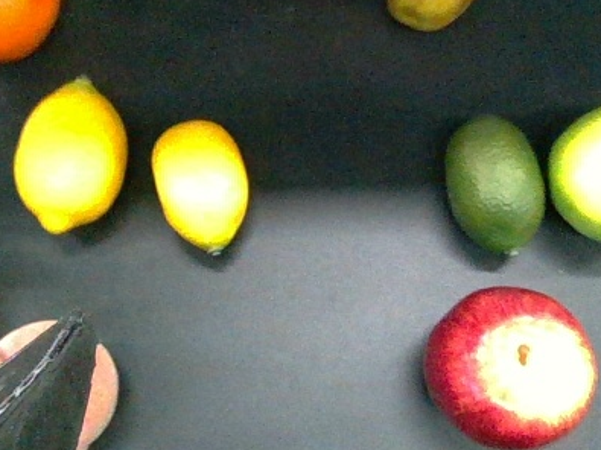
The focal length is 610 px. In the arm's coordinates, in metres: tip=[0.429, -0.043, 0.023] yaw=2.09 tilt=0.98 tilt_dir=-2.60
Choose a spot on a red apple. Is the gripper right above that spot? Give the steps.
Red apple: pixel (508, 365)
Going straight down, the gripper lands at: (323, 447)
Offset right in the image ≈ 0.084 m
Offset up in the image ≈ 0.032 m
Image right, in the arm's axes = (cos(yaw), sin(yaw)) = (cos(2.09), sin(2.09)) = (-0.496, 0.868)
Image up, in the arm's axes = (-sin(yaw), cos(yaw)) = (-0.868, -0.496)
Move = offset right * image right + offset up * image up = 0.084 * (-0.496, 0.868) + 0.032 * (-0.868, -0.496) = (-0.069, 0.057) m
New position = tip + move = (0.429, -0.043) + (-0.069, 0.057) = (0.360, 0.014) m
Distance to move = sqrt((-0.069)^2 + 0.057^2) = 0.089 m
Lined up (within 0.02 m)? 0.089 >= 0.02, so no
